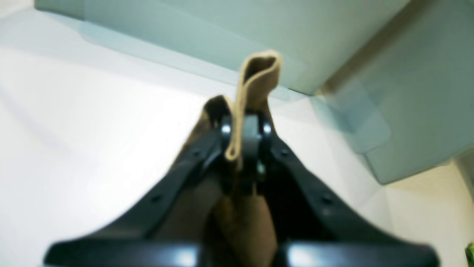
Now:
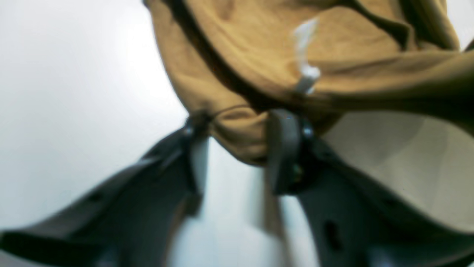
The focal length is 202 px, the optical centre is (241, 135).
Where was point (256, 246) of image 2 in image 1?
out of view
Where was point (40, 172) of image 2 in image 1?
out of view
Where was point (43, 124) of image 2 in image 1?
out of view
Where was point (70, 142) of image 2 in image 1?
out of view
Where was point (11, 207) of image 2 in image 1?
out of view
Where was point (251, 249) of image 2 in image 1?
out of view
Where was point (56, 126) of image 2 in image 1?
out of view
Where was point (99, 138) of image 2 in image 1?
out of view
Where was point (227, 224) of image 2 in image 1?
out of view
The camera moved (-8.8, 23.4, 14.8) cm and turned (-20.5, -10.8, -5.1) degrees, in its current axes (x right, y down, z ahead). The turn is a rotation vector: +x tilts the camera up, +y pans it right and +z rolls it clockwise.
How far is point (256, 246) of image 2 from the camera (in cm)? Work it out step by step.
Same point in image 1: out of view, so can't triangulate
Estimated depth ≈ 11.1 cm
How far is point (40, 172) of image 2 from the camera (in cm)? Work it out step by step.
Same point in image 1: out of view, so can't triangulate
Estimated depth ≈ 9.0 cm
